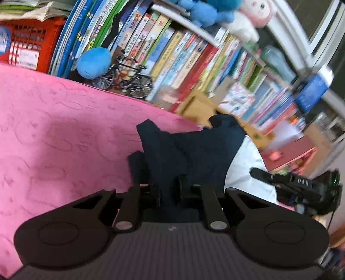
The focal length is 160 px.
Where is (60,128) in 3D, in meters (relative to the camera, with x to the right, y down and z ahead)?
(-0.166, -0.016, 0.198)

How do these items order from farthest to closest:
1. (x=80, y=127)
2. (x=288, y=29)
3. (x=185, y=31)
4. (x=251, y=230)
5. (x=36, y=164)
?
(x=288, y=29), (x=185, y=31), (x=80, y=127), (x=36, y=164), (x=251, y=230)

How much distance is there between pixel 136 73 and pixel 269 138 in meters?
0.628

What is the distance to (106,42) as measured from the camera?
0.281 metres

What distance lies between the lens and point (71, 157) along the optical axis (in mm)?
181

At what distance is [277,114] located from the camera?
0.598 metres

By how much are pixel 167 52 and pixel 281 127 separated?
0.597 m

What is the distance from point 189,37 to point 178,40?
0.090 ft

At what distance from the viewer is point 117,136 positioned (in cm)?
26.0

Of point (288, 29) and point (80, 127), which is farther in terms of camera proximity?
point (288, 29)

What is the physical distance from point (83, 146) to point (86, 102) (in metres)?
0.114

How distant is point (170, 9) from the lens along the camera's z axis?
27.9cm

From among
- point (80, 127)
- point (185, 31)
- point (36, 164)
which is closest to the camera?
point (36, 164)

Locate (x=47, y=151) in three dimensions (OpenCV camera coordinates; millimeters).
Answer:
(-160, 16, 162)

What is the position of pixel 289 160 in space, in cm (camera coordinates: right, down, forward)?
(45.9, 8.3, 50.4)

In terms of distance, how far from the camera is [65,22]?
0.654ft

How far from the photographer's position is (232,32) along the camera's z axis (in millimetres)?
374

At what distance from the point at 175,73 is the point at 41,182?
1.264 ft

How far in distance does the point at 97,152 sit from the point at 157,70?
278mm

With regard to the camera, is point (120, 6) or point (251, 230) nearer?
point (251, 230)

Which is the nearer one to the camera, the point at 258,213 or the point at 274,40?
the point at 258,213

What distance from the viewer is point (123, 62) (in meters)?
0.337

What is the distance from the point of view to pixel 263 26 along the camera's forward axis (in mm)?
379
